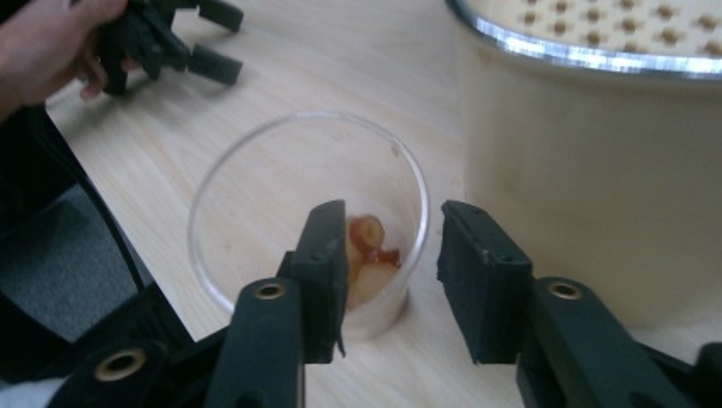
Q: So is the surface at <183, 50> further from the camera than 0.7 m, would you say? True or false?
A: False.
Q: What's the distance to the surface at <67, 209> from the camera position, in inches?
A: The camera is separated from the surface at <67, 209> by 52.5 in.
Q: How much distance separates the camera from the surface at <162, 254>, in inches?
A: The camera sees the surface at <162, 254> at a depth of 9.5 in.
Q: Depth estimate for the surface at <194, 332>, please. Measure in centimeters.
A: The estimated depth of the surface at <194, 332> from the camera is 20.5 cm.
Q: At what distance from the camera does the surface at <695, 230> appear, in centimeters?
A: Along the camera's viewing axis, the surface at <695, 230> is 9.9 cm out.
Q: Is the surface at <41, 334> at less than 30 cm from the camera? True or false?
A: False.
